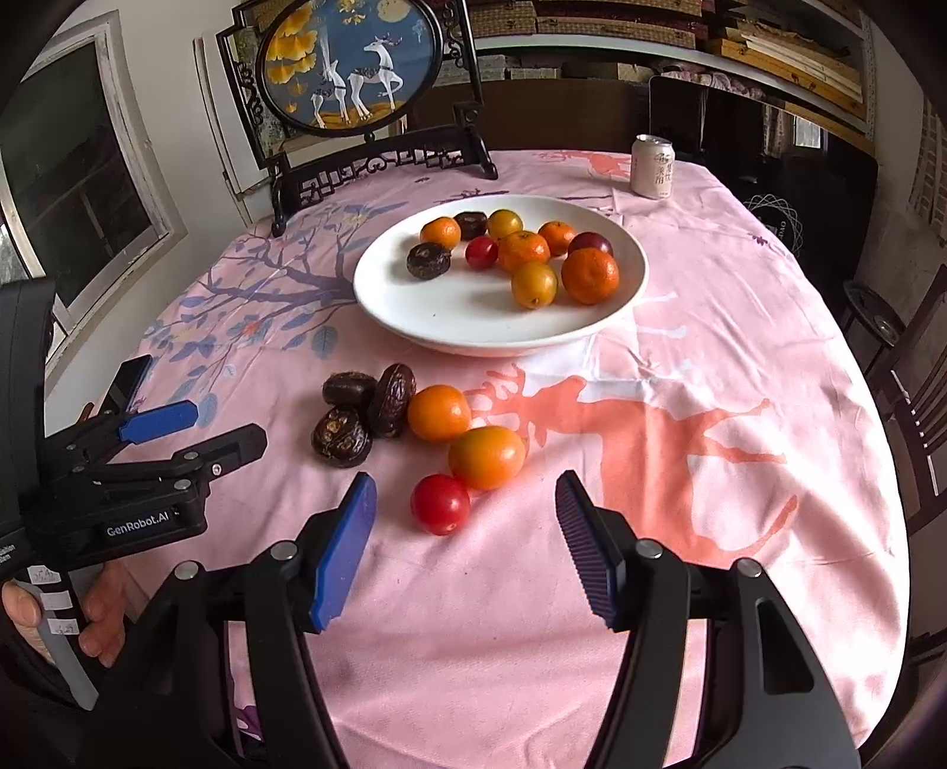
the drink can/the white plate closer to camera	the white plate
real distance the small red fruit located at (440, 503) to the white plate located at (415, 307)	18 centimeters
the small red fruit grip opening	3 centimeters
